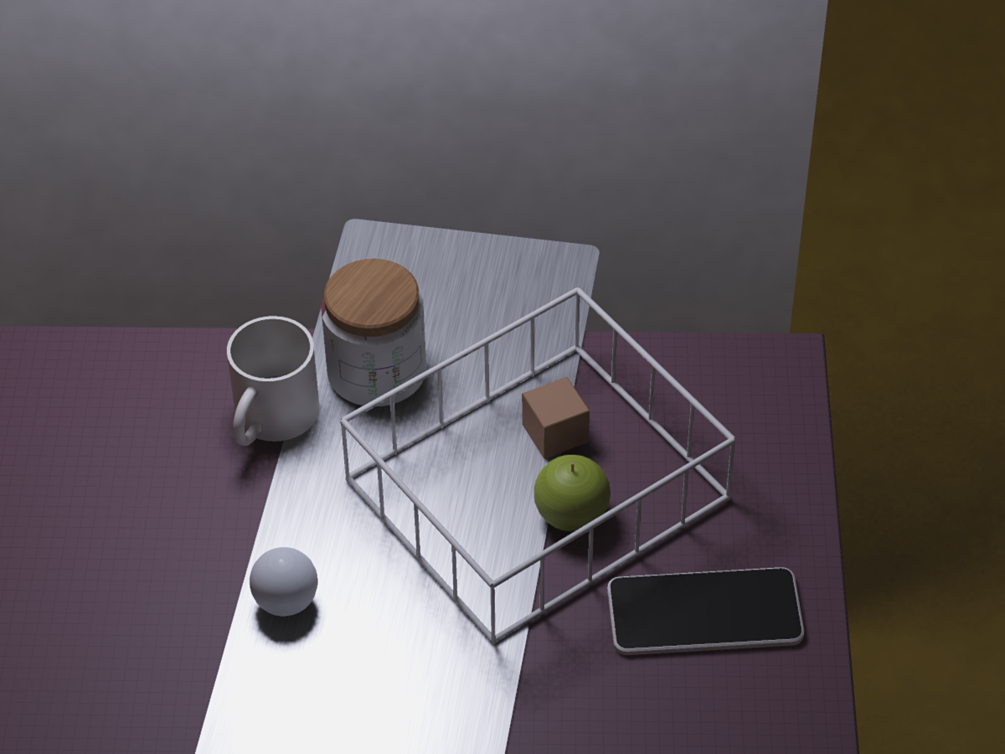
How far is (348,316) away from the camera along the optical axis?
218.5cm

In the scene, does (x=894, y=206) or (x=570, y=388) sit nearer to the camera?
(x=570, y=388)

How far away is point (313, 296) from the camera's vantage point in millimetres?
2735

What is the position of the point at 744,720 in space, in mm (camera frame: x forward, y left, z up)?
(2044, -194, -275)

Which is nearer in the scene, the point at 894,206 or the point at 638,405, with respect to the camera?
the point at 638,405

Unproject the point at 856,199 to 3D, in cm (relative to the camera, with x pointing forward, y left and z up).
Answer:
(374.3, -52.0, 26.0)

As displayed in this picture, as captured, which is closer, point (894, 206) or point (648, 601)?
point (648, 601)

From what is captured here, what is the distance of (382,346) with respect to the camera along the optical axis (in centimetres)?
219.2

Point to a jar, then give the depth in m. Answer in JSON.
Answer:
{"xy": [373, 330], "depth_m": 2.181}

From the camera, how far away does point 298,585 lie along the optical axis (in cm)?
207.5

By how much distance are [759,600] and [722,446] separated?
0.131 metres

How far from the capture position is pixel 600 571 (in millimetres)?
2131

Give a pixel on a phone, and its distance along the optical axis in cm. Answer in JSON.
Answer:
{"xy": [704, 611], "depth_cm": 210.4}

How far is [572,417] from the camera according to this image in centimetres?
219.3

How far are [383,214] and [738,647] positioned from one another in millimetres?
744

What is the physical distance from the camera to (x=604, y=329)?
2765mm

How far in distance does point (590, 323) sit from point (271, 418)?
62.9 cm

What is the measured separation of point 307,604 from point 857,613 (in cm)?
132.2

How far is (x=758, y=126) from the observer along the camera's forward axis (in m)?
2.532
